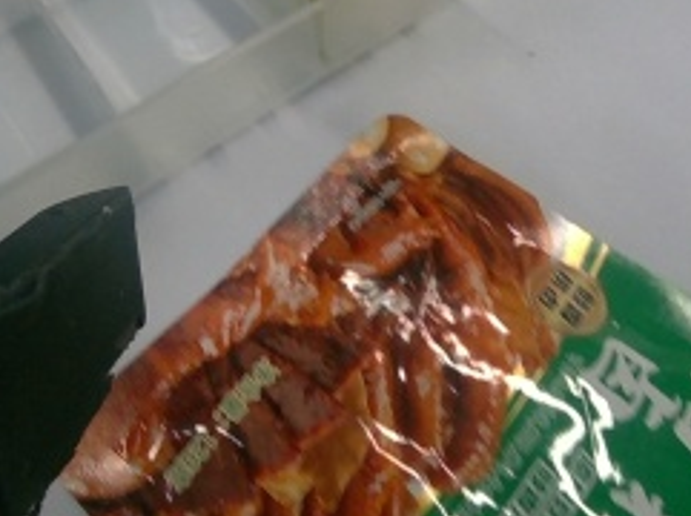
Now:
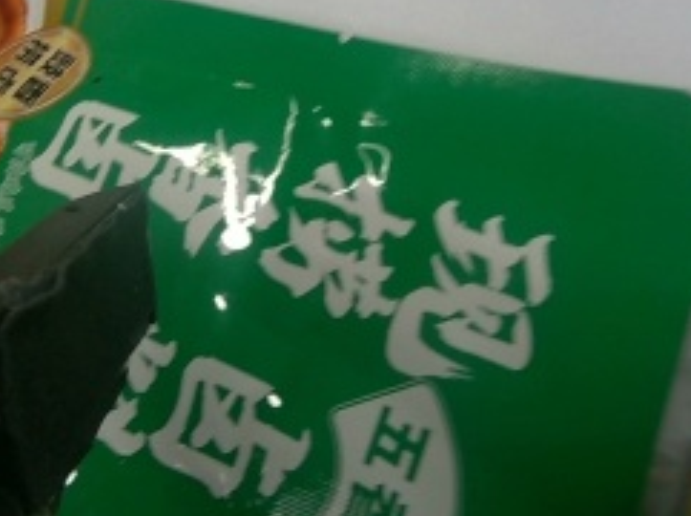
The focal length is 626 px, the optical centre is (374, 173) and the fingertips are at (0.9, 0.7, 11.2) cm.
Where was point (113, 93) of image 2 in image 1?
[633, 341]
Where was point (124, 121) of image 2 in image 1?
[648, 368]
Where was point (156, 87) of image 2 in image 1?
[666, 349]
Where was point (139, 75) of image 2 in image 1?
[646, 335]
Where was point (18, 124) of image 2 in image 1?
[567, 338]
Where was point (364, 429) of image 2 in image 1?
out of view
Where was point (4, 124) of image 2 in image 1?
[556, 334]
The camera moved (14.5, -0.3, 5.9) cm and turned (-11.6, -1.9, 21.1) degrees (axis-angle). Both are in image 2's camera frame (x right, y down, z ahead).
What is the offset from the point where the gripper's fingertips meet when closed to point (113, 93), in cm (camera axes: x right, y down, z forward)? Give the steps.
In image 1: (633, 341)
Lens distortion: small
With the camera's turn undone = (633, 341) rotated by (11.6, 1.9, -21.1) degrees = (673, 108)
Parallax in x = 673 - 113 = 560 px
Pixels from centre = 673 - 374 = 299 px
Depth = (focal length × move right - pixels from centre × move ahead) / parallax = (626 × 14.5 - 299 × 5.9) / 560 = (9077 - 1764.1) / 560 = 7312.9 / 560 = 13.1 cm
Right of the camera = (x - centre x) × depth / focal length = (113 - 374) × 13.1 / 626 = -5.5 cm
Down from the camera = (y - centre y) × depth / focal length = (93 - 173) × 13.1 / 626 = -1.7 cm
From the fingertips = (right, down, depth) - fingertips = (-5.5, -1.7, 13.1) - (0.9, 0.7, 11.2) = (-6.4, -2.4, 1.9) cm
Between the fingers? no
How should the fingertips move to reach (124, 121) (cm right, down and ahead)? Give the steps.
In image 1: (648, 368)
Lens distortion: small
With the camera's turn undone = (648, 368) rotated by (11.6, 1.9, -21.1) degrees = (694, 128)
Parallax in x = 694 - 124 = 570 px
Pixels from centre = 694 - 374 = 320 px
Depth = (focal length × move right - pixels from centre × move ahead) / parallax = (626 × 14.5 - 320 × 5.9) / 570 = (9077 - 1888) / 570 = 7189 / 570 = 12.6 cm
Right of the camera = (x - centre x) × depth / focal length = (124 - 374) × 12.6 / 626 = -5.0 cm
Down from the camera = (y - centre y) × depth / focal length = (121 - 173) × 12.6 / 626 = -1.0 cm
From the fingertips = (right, down, depth) - fingertips = (-5.0, -1.0, 12.6) - (0.9, 0.7, 11.2) = (-5.9, -1.7, 1.4) cm
Between the fingers? no
